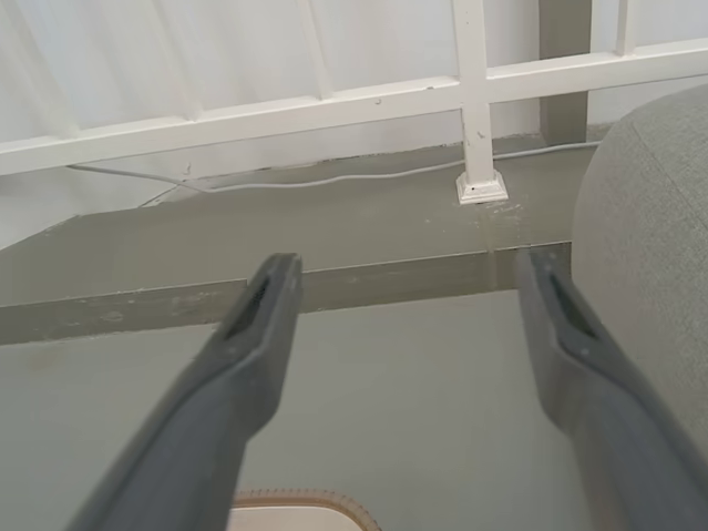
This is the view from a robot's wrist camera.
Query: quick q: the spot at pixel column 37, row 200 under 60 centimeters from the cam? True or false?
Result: False
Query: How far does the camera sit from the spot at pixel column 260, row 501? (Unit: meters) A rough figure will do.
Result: I'd estimate 0.43 meters.
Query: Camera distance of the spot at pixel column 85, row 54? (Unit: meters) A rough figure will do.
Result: Somewhere near 0.99 meters.
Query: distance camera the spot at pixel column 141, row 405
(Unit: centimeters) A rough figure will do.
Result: I'd estimate 73 centimeters.
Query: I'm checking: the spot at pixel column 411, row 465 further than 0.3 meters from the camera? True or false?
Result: True
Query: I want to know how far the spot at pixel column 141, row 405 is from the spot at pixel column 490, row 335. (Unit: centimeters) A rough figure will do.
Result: I'd say 46 centimeters.
